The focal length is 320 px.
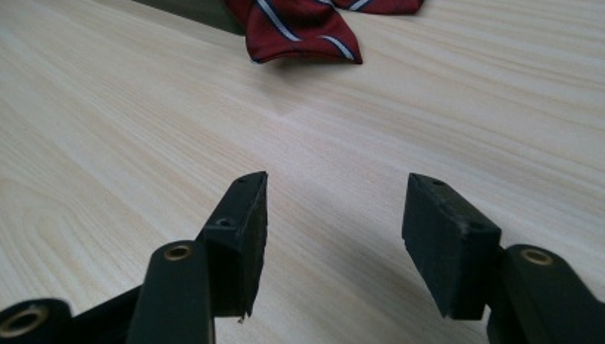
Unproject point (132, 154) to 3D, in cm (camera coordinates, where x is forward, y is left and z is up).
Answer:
(18.3, 9.8, 1.0)

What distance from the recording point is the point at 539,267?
0.061 meters

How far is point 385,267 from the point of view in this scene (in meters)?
0.127

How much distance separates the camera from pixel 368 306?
0.122 metres

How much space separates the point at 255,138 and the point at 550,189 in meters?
0.134

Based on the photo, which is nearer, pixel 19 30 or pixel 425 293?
pixel 425 293

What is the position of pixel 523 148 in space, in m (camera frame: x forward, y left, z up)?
(0.135, -0.095, 0.010)

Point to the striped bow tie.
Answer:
[303,27]

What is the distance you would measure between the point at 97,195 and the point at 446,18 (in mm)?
218

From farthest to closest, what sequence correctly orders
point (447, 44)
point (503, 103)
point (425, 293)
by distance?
point (447, 44) > point (503, 103) > point (425, 293)

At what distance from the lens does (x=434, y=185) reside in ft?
0.292

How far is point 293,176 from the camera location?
0.154 m

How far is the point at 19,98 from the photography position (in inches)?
9.10

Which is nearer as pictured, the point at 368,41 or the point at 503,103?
the point at 503,103

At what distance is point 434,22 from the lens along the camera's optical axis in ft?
0.579

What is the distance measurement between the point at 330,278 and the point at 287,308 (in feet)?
0.070

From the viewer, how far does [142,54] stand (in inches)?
8.73

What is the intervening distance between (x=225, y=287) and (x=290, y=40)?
0.143m
